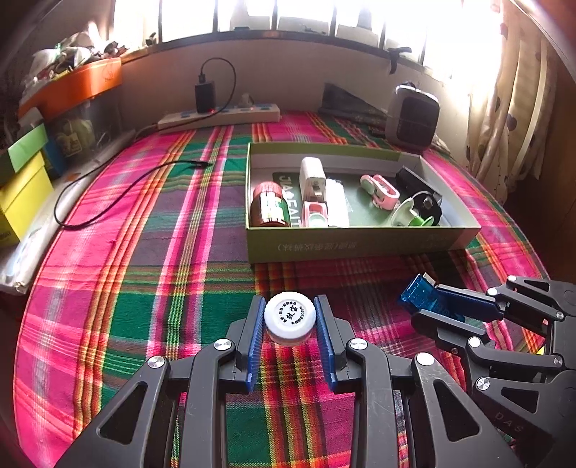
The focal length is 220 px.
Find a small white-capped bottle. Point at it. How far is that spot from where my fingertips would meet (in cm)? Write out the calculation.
Where the fingertips would meet: at (287, 302), depth ≈ 13.1 cm
Small white-capped bottle: at (289, 316), depth ≈ 10.6 cm
Ahead = object depth - fingertip depth = 10.6 - 13.1 = -2.5 cm
Right of the fingertips ≈ 0.1 cm
Down from the fingertips ≈ 0.1 cm
Total distance = sqrt(ahead^2 + right^2 + down^2) = sqrt((-2.5)^2 + 0.1^2 + 0.1^2) = 2.5 cm
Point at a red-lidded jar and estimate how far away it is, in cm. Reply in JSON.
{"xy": [268, 205], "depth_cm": 16.1}
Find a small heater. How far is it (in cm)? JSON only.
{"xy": [412, 115], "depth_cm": 32.7}
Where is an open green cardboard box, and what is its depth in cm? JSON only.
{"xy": [360, 244], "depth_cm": 16.2}
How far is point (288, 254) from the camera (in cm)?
16.1
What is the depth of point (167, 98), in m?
0.40
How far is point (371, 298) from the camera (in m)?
0.15
